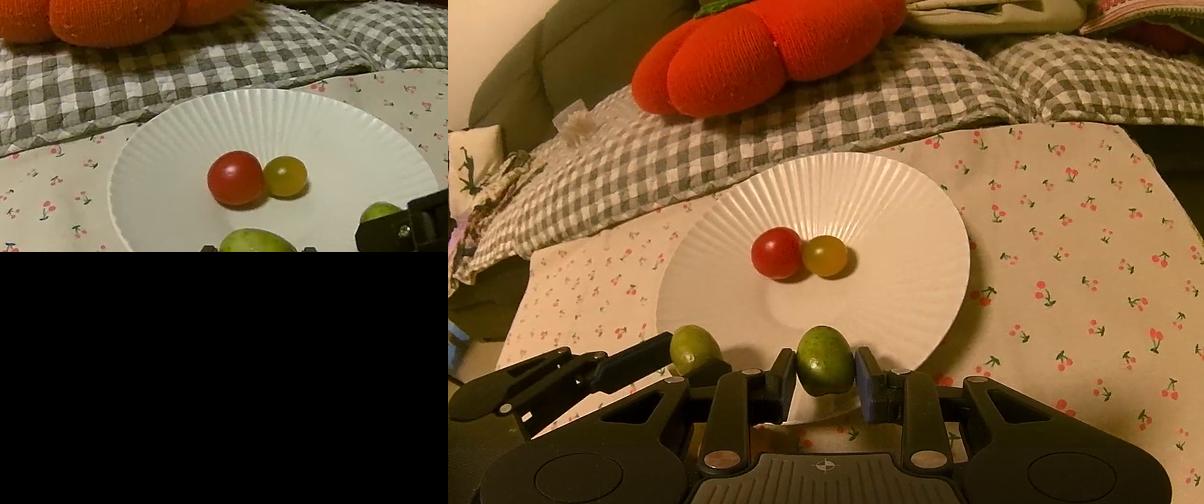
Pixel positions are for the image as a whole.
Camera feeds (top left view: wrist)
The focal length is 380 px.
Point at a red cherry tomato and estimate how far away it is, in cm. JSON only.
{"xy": [236, 177], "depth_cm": 24.7}
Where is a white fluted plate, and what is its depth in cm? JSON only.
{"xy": [173, 140], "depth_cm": 27.5}
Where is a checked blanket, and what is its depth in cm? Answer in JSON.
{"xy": [61, 79], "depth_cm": 31.3}
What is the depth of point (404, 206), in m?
0.24
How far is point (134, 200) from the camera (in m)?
0.22
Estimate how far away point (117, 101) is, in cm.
32.4
